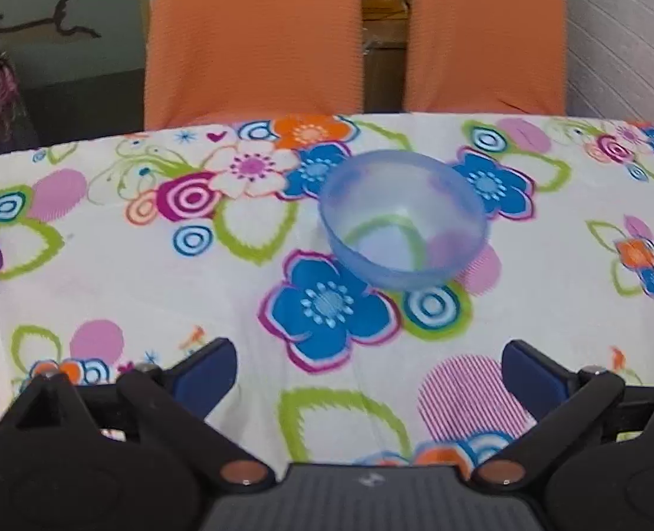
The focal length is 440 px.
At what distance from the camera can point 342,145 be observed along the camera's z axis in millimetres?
346

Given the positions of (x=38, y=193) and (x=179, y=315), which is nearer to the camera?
(x=179, y=315)

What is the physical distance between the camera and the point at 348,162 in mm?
271

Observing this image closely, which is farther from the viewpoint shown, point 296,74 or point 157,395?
point 296,74

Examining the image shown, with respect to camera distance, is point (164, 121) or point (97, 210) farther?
point (164, 121)

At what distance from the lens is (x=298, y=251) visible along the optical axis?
0.28m

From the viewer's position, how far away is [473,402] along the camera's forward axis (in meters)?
0.22

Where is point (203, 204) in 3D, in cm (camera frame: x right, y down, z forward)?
(-8.7, -4.2, 29.7)

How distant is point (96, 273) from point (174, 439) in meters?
0.22

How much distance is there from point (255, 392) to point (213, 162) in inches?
7.27

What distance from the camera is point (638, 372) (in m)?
0.23

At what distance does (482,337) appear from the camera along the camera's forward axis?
9.74 inches

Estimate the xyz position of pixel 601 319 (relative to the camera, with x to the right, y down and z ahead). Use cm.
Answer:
(18.6, 4.0, 25.7)

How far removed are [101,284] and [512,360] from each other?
0.775 feet

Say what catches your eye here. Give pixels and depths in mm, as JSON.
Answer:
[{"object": "translucent blue bowl", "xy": [403, 226], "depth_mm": 298}]

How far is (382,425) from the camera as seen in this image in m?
0.21

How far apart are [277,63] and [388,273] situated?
1.931 ft

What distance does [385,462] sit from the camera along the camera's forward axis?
0.20 m
